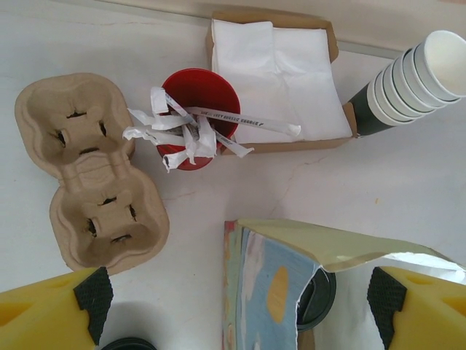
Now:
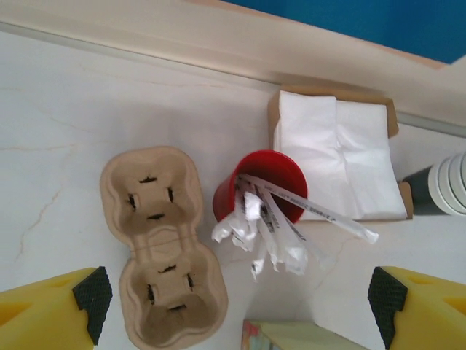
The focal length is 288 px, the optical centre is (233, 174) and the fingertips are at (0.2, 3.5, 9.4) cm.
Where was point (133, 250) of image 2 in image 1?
[61, 178]
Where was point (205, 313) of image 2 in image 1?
[149, 236]
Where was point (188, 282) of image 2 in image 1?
[131, 212]
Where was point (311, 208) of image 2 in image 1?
[242, 120]
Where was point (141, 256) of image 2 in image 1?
[72, 185]
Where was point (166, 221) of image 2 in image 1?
[97, 151]
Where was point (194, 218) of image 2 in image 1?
[124, 143]
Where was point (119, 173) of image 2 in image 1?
[37, 105]
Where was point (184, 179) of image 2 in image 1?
[111, 105]
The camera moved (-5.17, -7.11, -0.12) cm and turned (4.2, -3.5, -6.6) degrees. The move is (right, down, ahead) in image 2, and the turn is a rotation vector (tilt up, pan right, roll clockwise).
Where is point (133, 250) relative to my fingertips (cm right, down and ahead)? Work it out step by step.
Match in image 1: (61, 178)
Lens distortion: small
Corrected for the turn = (61, 178) rotated by (-4.2, 3.5, 6.6) degrees = (83, 180)
Shift in y = 180 - 250 = -70 px
Pixels from centre = 180 - 174 = 6 px
Depth = (focal length * move down - pixels from centre * move ahead) / shift = (288 * (-7.11) - 6 * (-0.12)) / (-70) = (-2047.68 - (-0.72)) / (-70) = -2046.96 / (-70) = 29.2 cm
Right of the camera = (x - centre x) * depth / focal length = (133 - 233) * 29.2 / 288 = -10.1 cm
Down from the camera = (y - centre y) * depth / focal length = (250 - 174) * 29.2 / 288 = 7.7 cm
From the fingertips = (right, down, depth) - fingertips = (-10.1, 7.7, 29.2) - (0.2, 3.5, 9.4) = (-10.3, 4.2, 19.8) cm
Between the fingers? no
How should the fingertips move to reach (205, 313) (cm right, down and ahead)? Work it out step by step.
Match in image 1: (149, 236)
Lens distortion: small
Corrected for the turn = (149, 236) rotated by (-4.2, 3.5, 6.6) degrees = (159, 248)
Shift in y = 248 - 313 = -65 px
Pixels from centre = 248 - 174 = 74 px
Depth = (focal length * move down - pixels from centre * move ahead) / shift = (288 * (-7.11) - 74 * (-0.12)) / (-65) = (-2047.68 - (-8.88)) / (-65) = -2038.8 / (-65) = 31.4 cm
Right of the camera = (x - centre x) * depth / focal length = (205 - 233) * 31.4 / 288 = -3.1 cm
Down from the camera = (y - centre y) * depth / focal length = (313 - 174) * 31.4 / 288 = 15.2 cm
From the fingertips = (right, down, depth) - fingertips = (-3.1, 15.2, 31.4) - (0.2, 3.5, 9.4) = (-3.3, 11.7, 22.0) cm
Between the fingers? no
